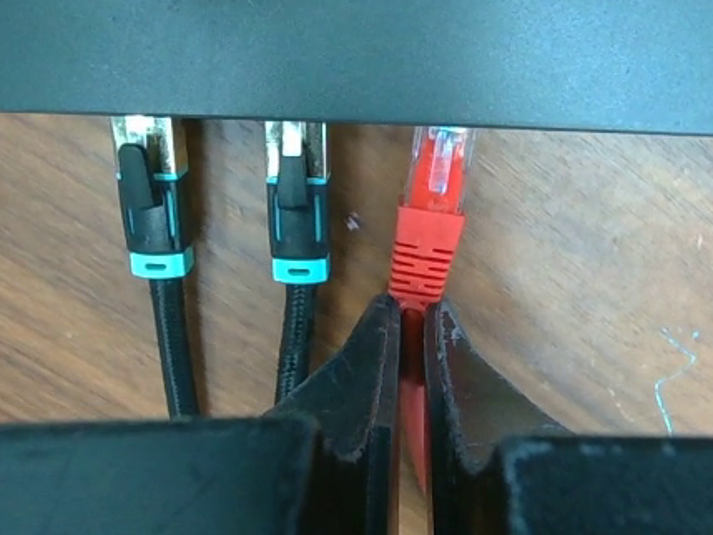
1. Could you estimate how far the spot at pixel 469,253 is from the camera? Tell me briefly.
About 5.7 inches.
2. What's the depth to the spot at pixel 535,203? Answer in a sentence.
It's about 5.5 inches away.
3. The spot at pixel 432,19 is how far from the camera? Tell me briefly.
4.1 inches from the camera.
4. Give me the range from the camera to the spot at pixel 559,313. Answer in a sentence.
It's 5.9 inches away.
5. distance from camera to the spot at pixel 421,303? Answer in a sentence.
It's roughly 5.4 inches from the lens.
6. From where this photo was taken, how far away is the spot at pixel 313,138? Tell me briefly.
Around 5.0 inches.
